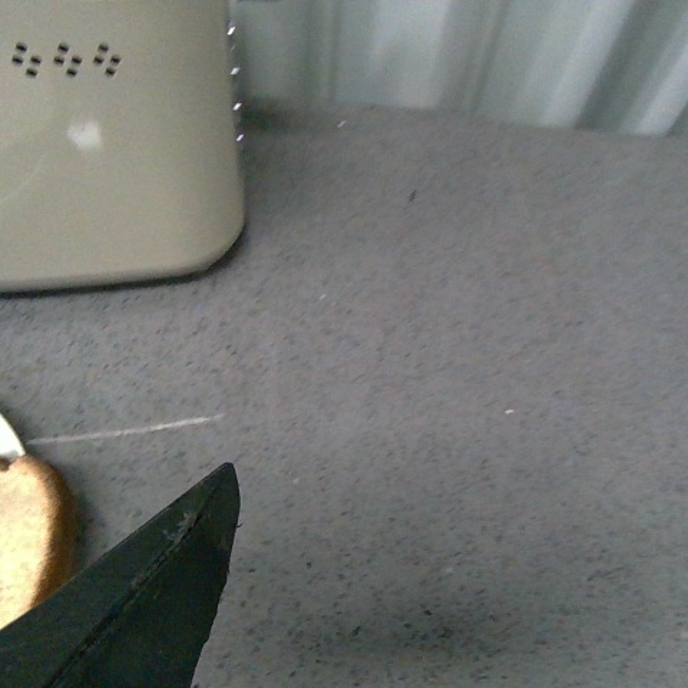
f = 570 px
Operator: To get the toaster at (63, 215) out of the picture by the longest sideways route, do I slide it left or right? Format: JSON
Robot: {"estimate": "right"}
Operator: If the robot was trying to centre the toaster at (63, 215), did its aim overshoot to the right? Format: JSON
Robot: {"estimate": "yes"}
